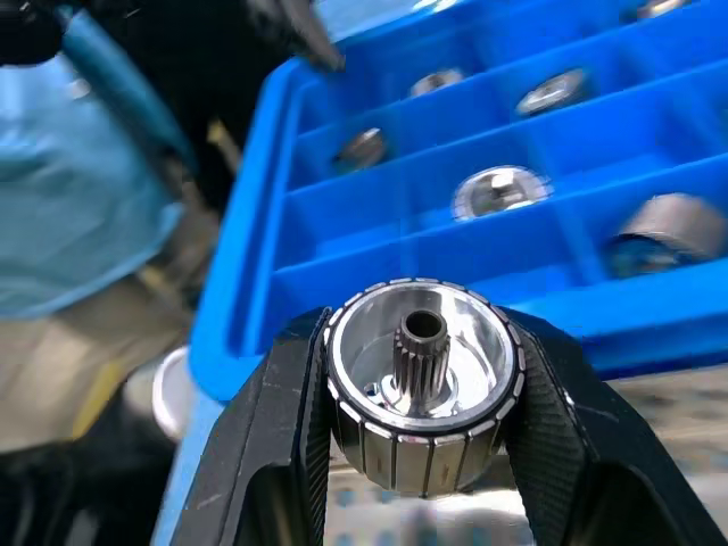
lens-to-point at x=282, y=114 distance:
232 mm
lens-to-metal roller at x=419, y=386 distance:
78 mm
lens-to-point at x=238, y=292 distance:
146 mm
